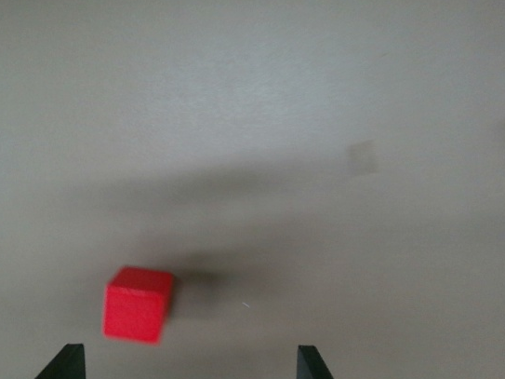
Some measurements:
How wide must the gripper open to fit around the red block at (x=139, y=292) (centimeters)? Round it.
5
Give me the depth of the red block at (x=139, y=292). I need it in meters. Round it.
0.31
